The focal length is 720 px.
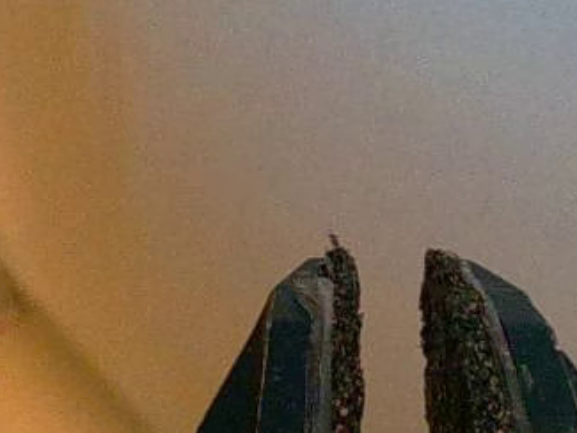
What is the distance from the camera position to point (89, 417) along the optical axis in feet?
2.647

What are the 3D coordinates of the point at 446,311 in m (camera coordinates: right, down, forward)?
(0.020, 0.012, 0.093)

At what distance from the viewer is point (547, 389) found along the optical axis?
0.255 feet

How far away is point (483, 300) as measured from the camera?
0.090m

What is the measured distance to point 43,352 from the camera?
32.55 inches

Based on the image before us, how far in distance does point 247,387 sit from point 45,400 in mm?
885

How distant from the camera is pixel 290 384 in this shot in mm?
78

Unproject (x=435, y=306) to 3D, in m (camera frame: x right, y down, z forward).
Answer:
(0.020, 0.012, 0.098)

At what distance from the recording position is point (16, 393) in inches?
35.48

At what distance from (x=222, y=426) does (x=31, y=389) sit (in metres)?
0.897

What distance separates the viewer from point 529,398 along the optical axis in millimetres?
76

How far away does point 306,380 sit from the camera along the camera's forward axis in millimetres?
79

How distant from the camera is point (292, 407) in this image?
76 mm

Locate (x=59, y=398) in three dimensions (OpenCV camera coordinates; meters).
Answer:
(-0.258, 0.205, 0.830)
